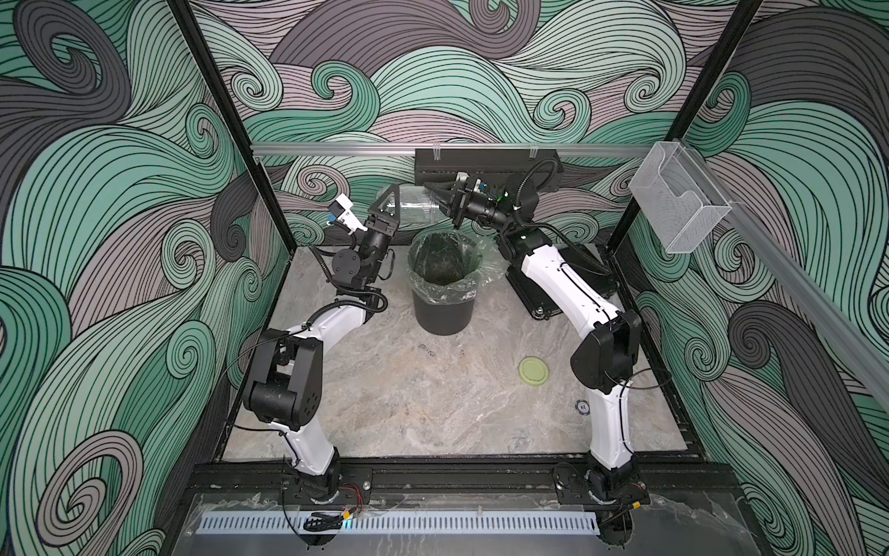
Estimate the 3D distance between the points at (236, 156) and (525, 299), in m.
0.937
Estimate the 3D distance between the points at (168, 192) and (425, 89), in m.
0.636
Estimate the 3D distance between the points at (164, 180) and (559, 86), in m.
0.940
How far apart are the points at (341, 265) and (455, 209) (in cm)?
24.8
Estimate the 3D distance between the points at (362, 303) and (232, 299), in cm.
49.6
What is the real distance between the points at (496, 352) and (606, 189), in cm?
64.3
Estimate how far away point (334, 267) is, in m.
0.628
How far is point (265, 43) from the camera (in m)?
0.780
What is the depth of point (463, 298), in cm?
81.1
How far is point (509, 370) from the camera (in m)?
0.930
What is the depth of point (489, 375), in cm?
92.5
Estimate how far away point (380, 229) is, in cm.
67.0
